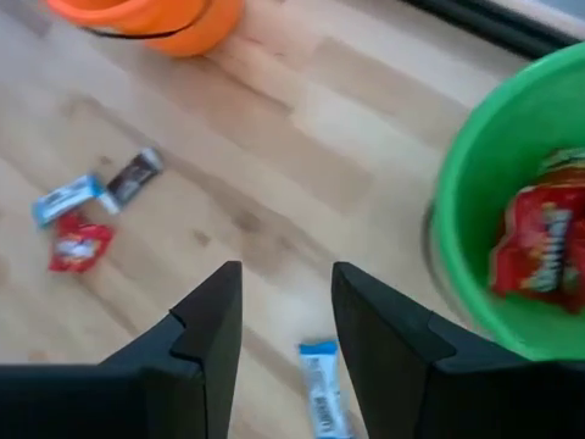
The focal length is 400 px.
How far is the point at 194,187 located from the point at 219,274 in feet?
1.005

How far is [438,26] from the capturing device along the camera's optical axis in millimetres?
343

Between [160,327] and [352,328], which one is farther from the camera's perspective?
[352,328]

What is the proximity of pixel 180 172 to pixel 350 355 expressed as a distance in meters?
0.334

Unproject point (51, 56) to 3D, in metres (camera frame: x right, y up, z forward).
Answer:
(-0.283, 0.192, 0.441)

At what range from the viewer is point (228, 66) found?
387 mm

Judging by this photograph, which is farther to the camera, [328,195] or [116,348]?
[116,348]

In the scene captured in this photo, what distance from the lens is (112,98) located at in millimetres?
417

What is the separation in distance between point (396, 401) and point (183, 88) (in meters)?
0.388

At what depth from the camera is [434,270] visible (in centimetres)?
33.3

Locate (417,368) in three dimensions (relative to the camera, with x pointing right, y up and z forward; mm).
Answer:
(19, -23, 64)

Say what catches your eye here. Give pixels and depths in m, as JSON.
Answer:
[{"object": "blue-and-white bar", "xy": [322, 384], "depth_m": 0.334}]

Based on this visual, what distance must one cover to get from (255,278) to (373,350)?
29.4 cm

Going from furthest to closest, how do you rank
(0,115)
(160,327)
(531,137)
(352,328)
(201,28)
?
(0,115) > (201,28) > (531,137) > (352,328) > (160,327)

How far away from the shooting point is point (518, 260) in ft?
0.855

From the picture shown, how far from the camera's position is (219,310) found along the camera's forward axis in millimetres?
76

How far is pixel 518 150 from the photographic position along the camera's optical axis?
283 mm

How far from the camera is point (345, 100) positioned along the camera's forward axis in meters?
0.358
